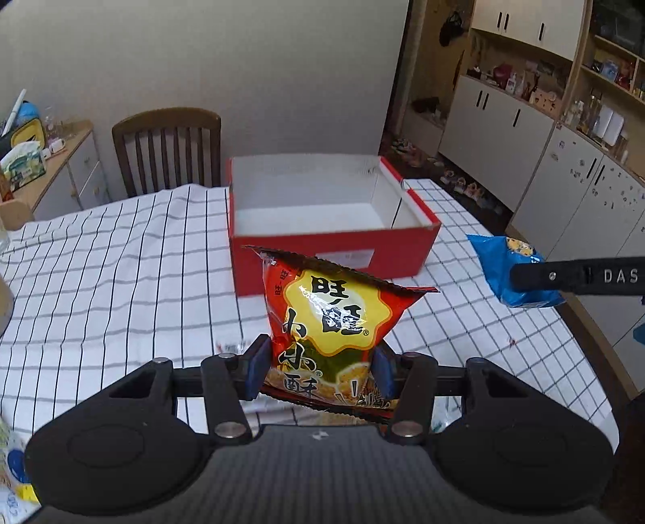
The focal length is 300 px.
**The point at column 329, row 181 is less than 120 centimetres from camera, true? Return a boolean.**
True

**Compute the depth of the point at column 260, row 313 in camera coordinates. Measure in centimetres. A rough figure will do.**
38 centimetres.

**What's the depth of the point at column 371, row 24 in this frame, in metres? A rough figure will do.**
0.91 metres.

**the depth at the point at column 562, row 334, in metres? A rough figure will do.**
0.40 metres.

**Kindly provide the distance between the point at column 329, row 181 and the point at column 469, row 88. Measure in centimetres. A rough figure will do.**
225 centimetres.

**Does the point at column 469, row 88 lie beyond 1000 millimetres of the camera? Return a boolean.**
True

